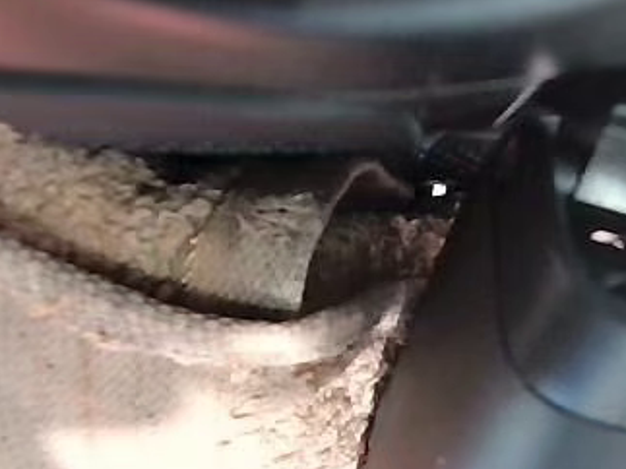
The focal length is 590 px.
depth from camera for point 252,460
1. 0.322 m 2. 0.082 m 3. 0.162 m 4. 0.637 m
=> 2.
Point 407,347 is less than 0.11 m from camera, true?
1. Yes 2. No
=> 1.
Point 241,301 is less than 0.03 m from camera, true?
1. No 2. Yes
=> 1.
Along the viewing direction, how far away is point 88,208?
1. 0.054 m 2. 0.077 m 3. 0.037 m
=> 2.
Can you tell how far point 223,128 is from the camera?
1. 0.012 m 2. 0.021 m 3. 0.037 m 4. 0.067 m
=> 4.
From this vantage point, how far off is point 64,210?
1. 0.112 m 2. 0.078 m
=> 2.
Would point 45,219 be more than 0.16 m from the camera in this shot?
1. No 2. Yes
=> 1.
